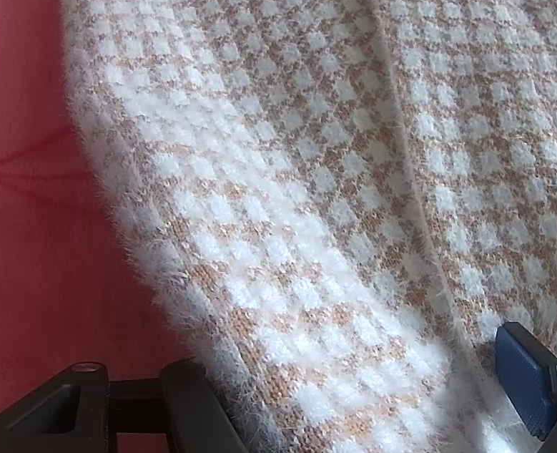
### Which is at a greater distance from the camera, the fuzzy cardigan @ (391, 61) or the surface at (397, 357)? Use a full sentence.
Of the fuzzy cardigan @ (391, 61) and the surface at (397, 357), the one sitting further away is the fuzzy cardigan @ (391, 61).

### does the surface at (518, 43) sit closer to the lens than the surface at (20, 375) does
No

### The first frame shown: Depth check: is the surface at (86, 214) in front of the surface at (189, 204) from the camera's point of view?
No

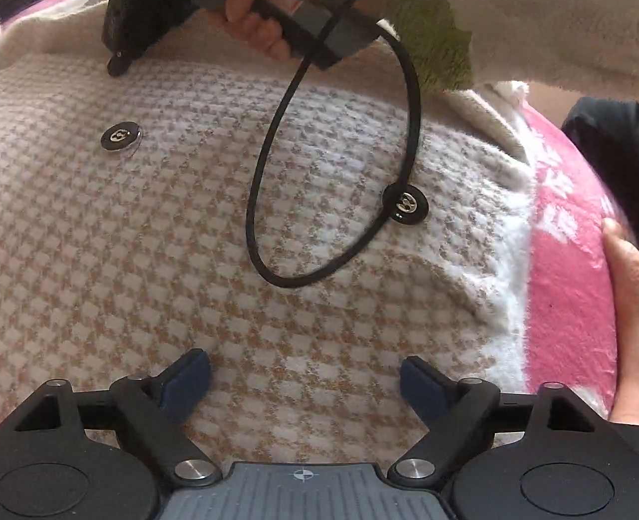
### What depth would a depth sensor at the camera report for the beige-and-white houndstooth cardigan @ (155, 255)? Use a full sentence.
In camera coordinates, the beige-and-white houndstooth cardigan @ (155, 255) has a depth of 14.6cm.

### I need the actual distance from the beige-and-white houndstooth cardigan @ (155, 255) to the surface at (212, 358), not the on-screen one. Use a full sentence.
A string stretched from the beige-and-white houndstooth cardigan @ (155, 255) to the surface at (212, 358) would measure 5.0cm.

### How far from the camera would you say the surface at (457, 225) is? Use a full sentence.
The depth of the surface at (457, 225) is 18.0cm.

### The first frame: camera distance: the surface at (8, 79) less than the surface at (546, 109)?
No

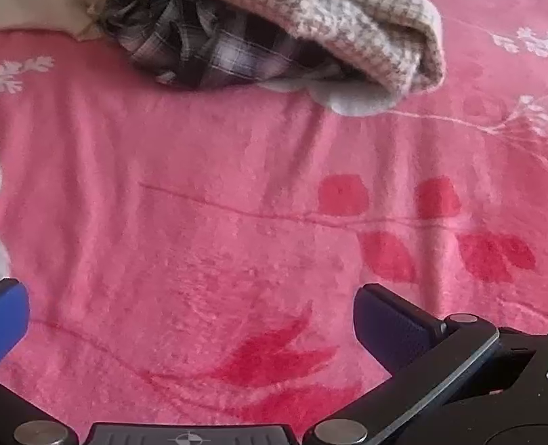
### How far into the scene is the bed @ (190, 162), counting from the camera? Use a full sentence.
From where the picture was taken, the bed @ (190, 162) is about 38.7cm away.

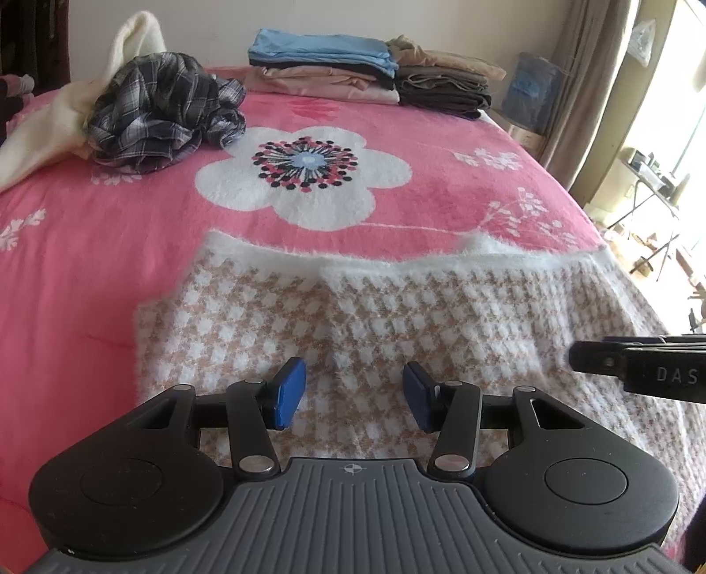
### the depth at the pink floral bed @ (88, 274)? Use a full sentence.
From the lens, the pink floral bed @ (88, 274) is about 19.4cm away.

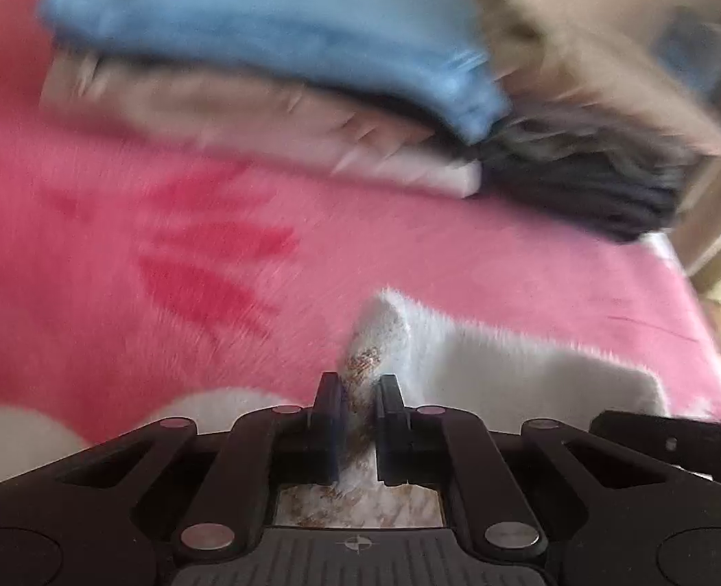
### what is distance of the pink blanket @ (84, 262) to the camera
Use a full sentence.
The distance between the camera and the pink blanket @ (84, 262) comes out to 22.3cm.

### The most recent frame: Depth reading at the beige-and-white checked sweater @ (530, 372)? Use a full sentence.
In camera coordinates, the beige-and-white checked sweater @ (530, 372) has a depth of 16.8cm.

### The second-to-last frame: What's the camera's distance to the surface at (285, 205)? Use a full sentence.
The range from the camera to the surface at (285, 205) is 29.4cm.

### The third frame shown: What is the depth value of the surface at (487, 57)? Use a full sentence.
The depth of the surface at (487, 57) is 51.4cm.

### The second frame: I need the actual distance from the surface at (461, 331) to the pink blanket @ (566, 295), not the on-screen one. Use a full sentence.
Measured in 3D, the distance from the surface at (461, 331) to the pink blanket @ (566, 295) is 10.0cm.

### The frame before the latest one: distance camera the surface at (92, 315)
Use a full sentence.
The surface at (92, 315) has a depth from the camera of 17.6cm.

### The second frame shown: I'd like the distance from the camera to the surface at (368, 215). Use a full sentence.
The z-distance from the camera to the surface at (368, 215) is 17.2cm.

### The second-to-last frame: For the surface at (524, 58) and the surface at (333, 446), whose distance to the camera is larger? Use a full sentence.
Of the surface at (524, 58) and the surface at (333, 446), the more distant from the viewpoint is the surface at (524, 58).

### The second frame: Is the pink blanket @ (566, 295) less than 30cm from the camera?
Yes

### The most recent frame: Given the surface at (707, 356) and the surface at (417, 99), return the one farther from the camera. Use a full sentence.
Of the two, the surface at (707, 356) and the surface at (417, 99), the farther is the surface at (707, 356).

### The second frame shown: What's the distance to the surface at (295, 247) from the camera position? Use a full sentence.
The distance between the lens and the surface at (295, 247) is 15.7cm.

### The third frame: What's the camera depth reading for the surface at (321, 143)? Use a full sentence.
In camera coordinates, the surface at (321, 143) has a depth of 42.1cm.

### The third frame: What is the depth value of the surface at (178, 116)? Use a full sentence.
The camera is separated from the surface at (178, 116) by 41.4cm.

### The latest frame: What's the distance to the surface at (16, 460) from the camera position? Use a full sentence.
Measured from the camera, the surface at (16, 460) is 15.8cm away.

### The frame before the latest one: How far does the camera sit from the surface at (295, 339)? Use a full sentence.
The photo places the surface at (295, 339) at a depth of 16.1cm.

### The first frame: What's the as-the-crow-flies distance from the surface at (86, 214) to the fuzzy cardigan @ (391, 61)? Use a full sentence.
Measured point to point, the surface at (86, 214) and the fuzzy cardigan @ (391, 61) are 11.8cm apart.

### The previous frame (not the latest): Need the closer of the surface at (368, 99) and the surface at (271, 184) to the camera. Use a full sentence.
From the camera's viewpoint, the closer of the surface at (368, 99) and the surface at (271, 184) is the surface at (271, 184).

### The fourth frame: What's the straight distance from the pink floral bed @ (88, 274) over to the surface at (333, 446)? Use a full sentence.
The actual distance between the pink floral bed @ (88, 274) and the surface at (333, 446) is close to 21.8cm.

